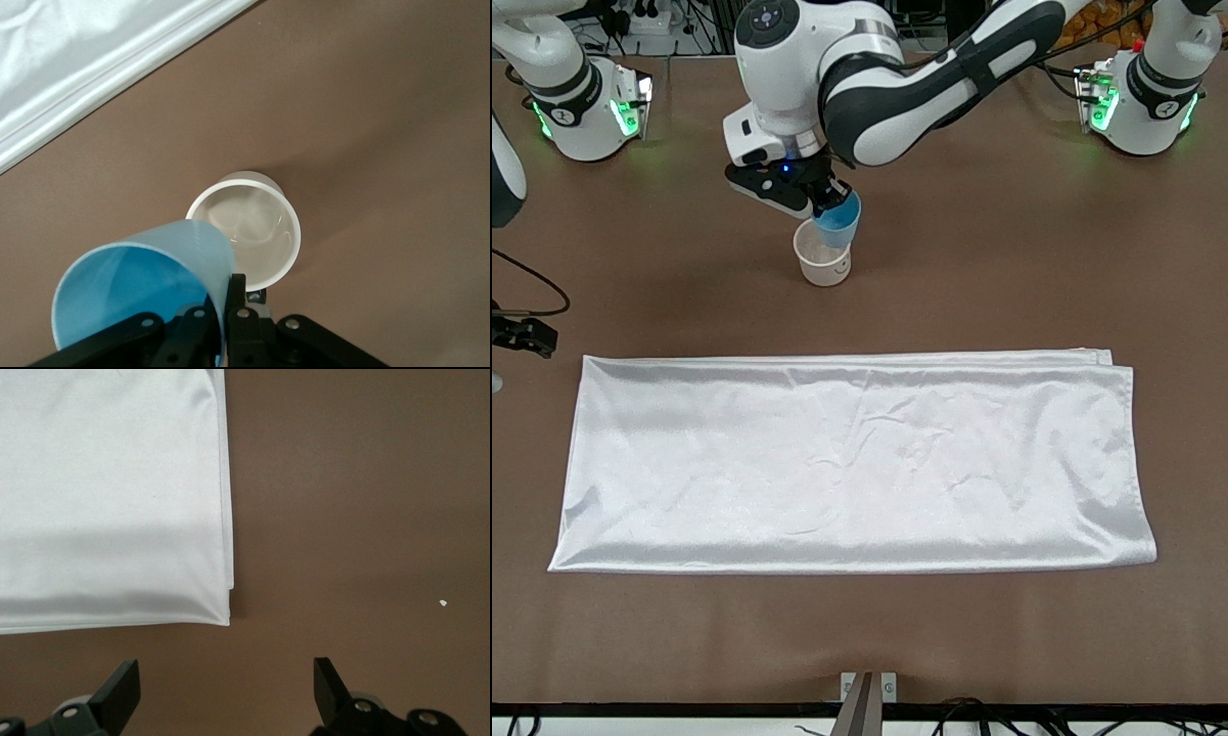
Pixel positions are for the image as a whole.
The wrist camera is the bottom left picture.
[INFO] the small white crumb at (x=442, y=603) lateral side: Right
